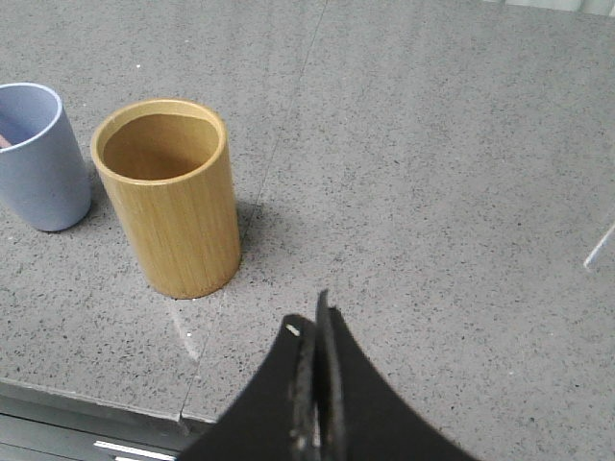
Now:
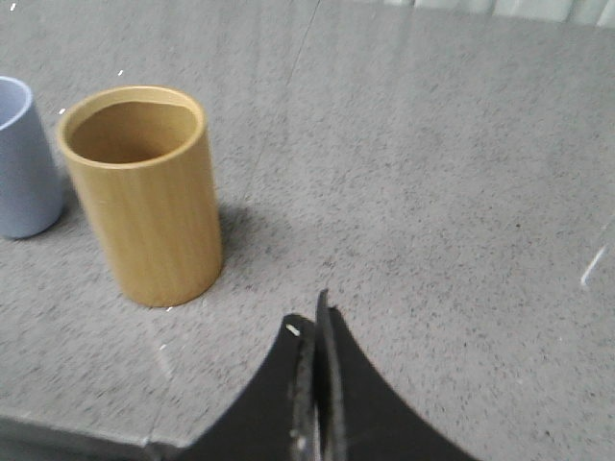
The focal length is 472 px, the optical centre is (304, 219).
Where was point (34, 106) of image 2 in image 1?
[64, 113]
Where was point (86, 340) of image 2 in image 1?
[119, 328]
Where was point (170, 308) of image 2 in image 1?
[194, 300]
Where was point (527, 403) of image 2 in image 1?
[516, 393]
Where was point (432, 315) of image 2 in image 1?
[434, 310]
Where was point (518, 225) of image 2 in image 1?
[519, 223]
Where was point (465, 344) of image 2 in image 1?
[463, 337]
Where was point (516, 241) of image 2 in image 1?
[516, 239]
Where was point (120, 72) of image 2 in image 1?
[138, 65]
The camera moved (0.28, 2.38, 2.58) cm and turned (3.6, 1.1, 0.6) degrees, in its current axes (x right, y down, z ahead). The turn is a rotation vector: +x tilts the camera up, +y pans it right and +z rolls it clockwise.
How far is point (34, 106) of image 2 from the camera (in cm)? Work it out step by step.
Same point in image 1: (64, 113)
Lens distortion: small
With the camera's turn undone = (64, 113) rotated by (-3.6, -1.1, -0.6) degrees = (54, 145)
Shift in y = 145 - 106 = 39 px
Pixels from centre = 145 - 219 = -74 px
Depth = (focal length * move down - pixels from centre * move ahead) / shift = (472 * 2.38 - (-74) * 2.58) / 39 = (1123.36 - (-190.92)) / 39 = 1314.28 / 39 = 33.7 cm
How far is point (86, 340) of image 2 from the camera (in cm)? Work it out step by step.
Same point in image 1: (119, 328)
Lens distortion: small
With the camera's turn undone = (119, 328) rotated by (-3.6, -1.1, -0.6) degrees = (107, 363)
Shift in y = 363 - 340 = 23 px
Pixels from centre = 363 - 219 = 144 px
Depth = (focal length * move down - pixels from centre * move ahead) / shift = (472 * 2.38 - 144 * 2.58) / 23 = (1123.36 - 371.52) / 23 = 751.84 / 23 = 32.7 cm
